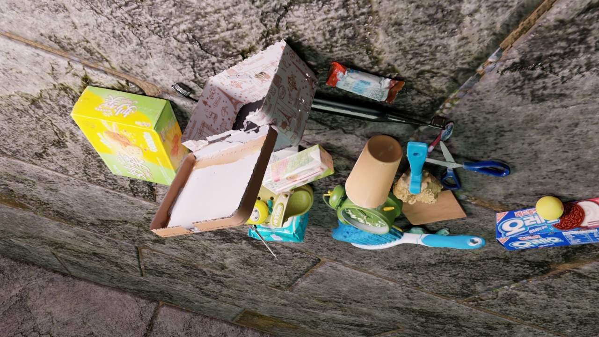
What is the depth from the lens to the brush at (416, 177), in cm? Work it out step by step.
Edges: (413, 141), (413, 204)
Actual size across the line of sight ≈ 9.5 cm
Apparent size = 204 − 141 = 63 px
Focal length ≈ 430 px
Depth = focal length × actual size / apparent size = 430 × 9.5 / 63 = 64.8 cm
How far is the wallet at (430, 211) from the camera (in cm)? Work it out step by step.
Edges: (402, 212), (458, 203)
Actual size across the line of sight ≈ 11.0 cm
Apparent size = √((458 − 402)² + (212 − 203)²) = 57 px
Depth = focal length × actual size / apparent size = 430 × 11.0 / 57 = 83.0 cm
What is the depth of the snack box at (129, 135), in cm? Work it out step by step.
Edges: (75, 123), (185, 147)
Actual size across the line of sight ≈ 21.3 cm
Apparent size = √((185 − 75)² + (147 − 123)²) = 113 px
Depth = focal length × actual size / apparent size = 430 × 21.3 / 113 = 81.1 cm
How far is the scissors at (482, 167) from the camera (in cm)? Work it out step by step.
Edges: (410, 176), (509, 168)
Actual size across the line of sight ≈ 16.1 cm
Apparent size = √((509 − 410)² + (176 − 168)²) = 99 px
Depth = focal length × actual size / apparent size = 430 × 16.1 / 99 = 69.9 cm
